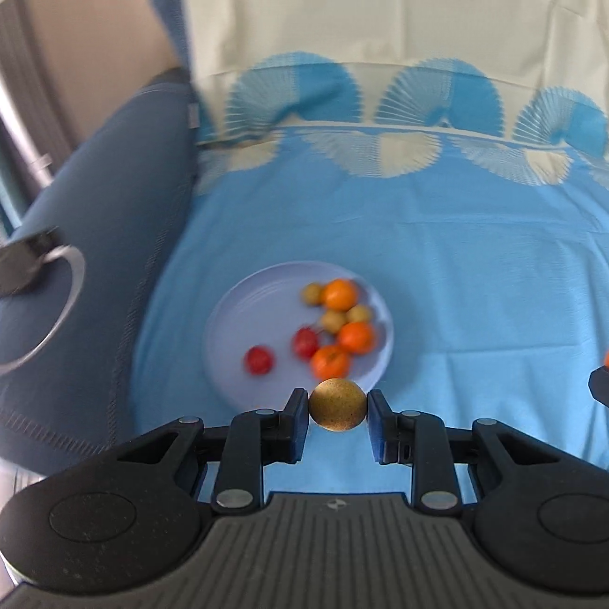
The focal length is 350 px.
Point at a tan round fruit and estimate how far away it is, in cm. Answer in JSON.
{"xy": [337, 400], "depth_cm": 13.2}
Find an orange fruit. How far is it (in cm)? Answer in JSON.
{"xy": [355, 337], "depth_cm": 34.4}
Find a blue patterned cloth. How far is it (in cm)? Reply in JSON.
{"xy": [524, 252], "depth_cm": 44.8}
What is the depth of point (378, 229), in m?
0.475
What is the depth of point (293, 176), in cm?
53.1
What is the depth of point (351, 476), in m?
0.299
